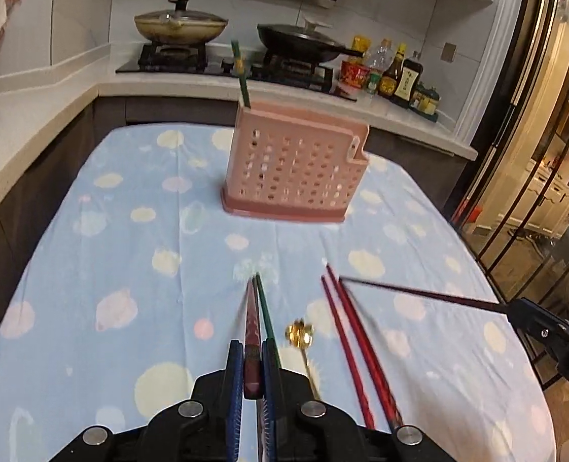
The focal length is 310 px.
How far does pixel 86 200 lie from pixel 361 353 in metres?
0.39

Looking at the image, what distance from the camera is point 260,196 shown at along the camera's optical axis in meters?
0.41

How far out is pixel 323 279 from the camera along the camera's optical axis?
360mm

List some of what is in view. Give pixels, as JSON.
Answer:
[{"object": "dark red chopstick", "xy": [252, 339]}]

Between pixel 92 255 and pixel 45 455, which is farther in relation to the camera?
pixel 92 255

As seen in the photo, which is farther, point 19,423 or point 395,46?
point 395,46

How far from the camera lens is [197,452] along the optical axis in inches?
2.28

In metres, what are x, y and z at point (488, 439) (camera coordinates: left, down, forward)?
(-0.241, 0.221, 0.236)

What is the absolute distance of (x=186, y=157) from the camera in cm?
50.1

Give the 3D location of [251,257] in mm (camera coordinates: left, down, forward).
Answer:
(38, 31, 359)

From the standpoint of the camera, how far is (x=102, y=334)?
23.2cm

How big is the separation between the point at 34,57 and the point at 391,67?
4.316ft

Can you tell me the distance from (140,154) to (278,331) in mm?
384

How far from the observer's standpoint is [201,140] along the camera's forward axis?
550 mm

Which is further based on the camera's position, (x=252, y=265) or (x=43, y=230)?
(x=43, y=230)

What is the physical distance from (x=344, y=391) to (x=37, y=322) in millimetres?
298

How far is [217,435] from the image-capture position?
6.3cm

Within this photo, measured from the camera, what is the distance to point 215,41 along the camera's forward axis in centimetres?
114.0
